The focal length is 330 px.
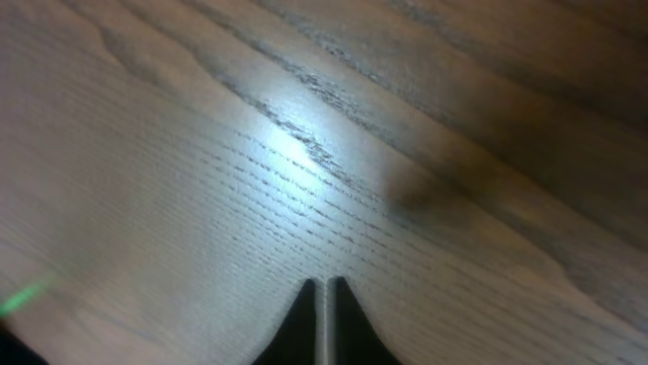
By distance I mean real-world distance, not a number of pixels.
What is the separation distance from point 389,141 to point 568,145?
0.150ft

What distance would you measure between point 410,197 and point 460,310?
4.8 centimetres

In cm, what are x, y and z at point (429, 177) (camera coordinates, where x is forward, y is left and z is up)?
(10.0, -3.3, 0.1)

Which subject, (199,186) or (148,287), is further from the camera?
(148,287)

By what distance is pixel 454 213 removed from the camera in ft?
0.34

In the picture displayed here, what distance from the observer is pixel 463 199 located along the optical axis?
9.9 centimetres

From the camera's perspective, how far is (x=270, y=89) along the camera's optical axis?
0.352 feet

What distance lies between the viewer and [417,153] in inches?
3.87

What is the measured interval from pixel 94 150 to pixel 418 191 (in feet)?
0.49

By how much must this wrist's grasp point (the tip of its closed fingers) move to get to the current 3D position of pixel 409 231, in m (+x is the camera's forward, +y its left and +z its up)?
(0.016, -0.030, 0.018)

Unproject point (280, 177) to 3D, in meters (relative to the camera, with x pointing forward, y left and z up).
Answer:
(0.122, 0.015, 0.001)

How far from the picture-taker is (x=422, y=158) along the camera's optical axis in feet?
0.32

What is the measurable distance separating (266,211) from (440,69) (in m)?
0.08

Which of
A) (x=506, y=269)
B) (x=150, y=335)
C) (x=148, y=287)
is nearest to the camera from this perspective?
(x=506, y=269)

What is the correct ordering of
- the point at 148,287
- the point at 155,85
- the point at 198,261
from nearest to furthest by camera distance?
the point at 155,85 → the point at 198,261 → the point at 148,287

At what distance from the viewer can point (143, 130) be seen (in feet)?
0.45

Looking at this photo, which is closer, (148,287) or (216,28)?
(216,28)

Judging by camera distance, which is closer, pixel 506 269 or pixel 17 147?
pixel 506 269

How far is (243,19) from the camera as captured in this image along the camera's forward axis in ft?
0.33

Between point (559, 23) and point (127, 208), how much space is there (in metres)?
0.19

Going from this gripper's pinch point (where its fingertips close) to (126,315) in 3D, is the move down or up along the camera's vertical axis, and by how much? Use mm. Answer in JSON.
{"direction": "down", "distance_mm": 58}

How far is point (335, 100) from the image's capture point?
0.10 metres

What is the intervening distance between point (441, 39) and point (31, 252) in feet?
0.99

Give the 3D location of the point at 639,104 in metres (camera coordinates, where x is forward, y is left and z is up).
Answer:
(0.074, -0.072, 0.017)

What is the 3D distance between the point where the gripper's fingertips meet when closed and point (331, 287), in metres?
0.04

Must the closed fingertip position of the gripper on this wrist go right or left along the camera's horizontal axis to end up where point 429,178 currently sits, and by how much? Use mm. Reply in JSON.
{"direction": "right", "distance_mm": 33}

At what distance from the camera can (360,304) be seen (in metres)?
0.14
